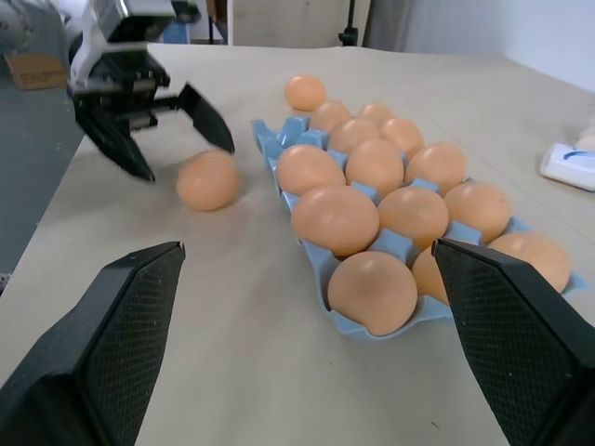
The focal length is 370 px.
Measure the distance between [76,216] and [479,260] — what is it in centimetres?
25.9

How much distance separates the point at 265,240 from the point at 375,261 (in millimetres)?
96

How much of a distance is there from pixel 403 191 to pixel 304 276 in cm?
8.2

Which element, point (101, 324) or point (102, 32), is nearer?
point (101, 324)

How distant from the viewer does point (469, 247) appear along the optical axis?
91 millimetres

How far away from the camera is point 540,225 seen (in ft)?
0.987

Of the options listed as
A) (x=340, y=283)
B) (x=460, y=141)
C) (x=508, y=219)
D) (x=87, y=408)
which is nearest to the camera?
(x=87, y=408)

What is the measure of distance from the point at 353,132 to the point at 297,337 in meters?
0.176

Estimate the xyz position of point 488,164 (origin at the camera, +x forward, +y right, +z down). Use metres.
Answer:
(0.387, 0.207, -0.060)

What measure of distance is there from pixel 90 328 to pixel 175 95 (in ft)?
0.957

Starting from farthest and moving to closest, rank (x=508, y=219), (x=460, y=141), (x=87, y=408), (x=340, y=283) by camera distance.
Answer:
(x=460, y=141)
(x=508, y=219)
(x=340, y=283)
(x=87, y=408)

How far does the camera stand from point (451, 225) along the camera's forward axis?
237mm

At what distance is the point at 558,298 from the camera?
67 mm

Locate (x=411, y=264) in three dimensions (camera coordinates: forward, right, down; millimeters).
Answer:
(211, 68, 25)

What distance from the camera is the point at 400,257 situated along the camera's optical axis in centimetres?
20.7

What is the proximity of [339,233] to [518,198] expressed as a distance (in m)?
0.226

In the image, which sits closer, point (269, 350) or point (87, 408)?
point (87, 408)

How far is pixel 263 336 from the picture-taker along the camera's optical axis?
19.4 centimetres

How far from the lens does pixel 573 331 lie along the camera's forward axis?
6.0 centimetres

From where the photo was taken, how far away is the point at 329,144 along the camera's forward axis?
31.0cm

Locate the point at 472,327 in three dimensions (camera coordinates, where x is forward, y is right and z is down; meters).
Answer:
(0.084, 0.041, 0.024)

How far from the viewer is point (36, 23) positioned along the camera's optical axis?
267 millimetres
